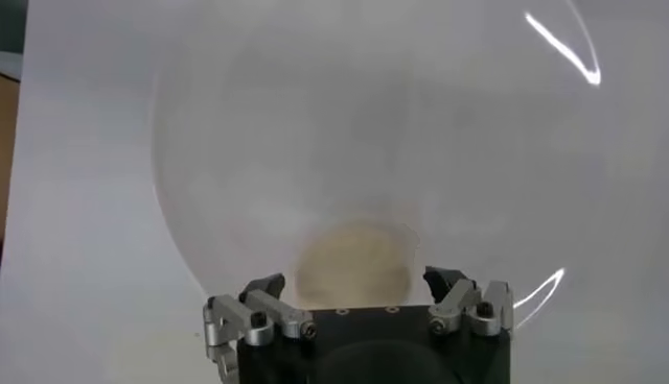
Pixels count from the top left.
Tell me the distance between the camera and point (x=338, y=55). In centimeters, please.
24.5
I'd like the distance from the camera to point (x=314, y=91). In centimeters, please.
24.6
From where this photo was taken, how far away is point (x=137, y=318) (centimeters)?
24.6
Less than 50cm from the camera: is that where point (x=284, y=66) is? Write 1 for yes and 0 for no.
1
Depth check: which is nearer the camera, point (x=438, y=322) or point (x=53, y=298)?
point (x=438, y=322)
